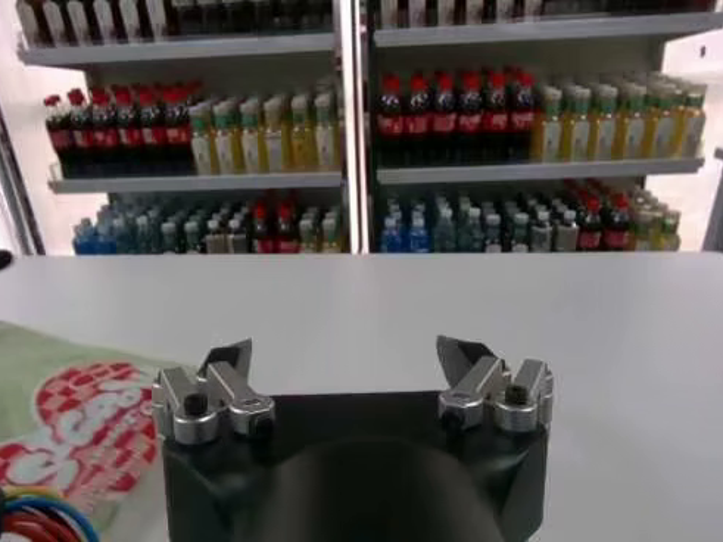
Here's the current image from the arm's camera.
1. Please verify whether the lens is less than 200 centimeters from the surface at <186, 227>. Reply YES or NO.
YES
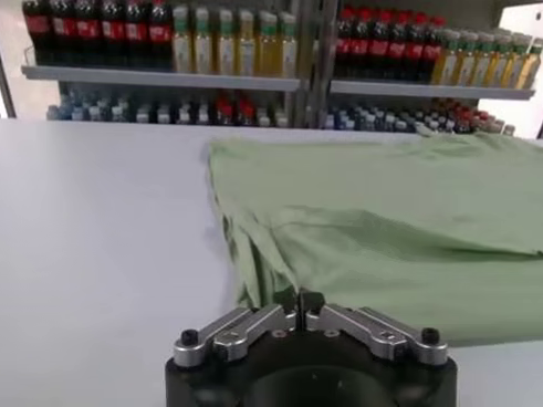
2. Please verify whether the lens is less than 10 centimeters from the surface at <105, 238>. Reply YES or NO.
NO
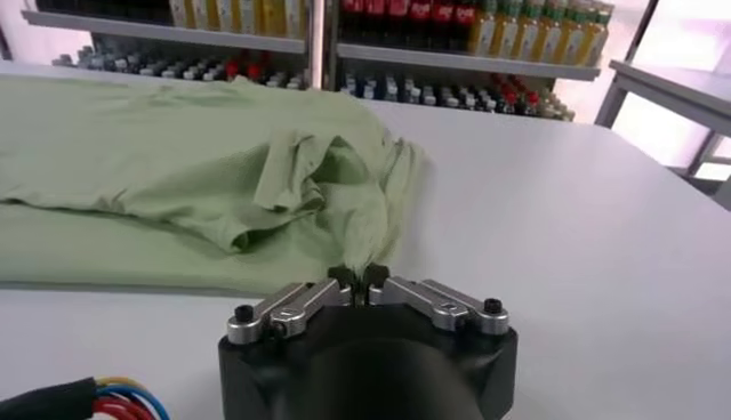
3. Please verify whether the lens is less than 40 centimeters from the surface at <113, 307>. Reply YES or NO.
YES
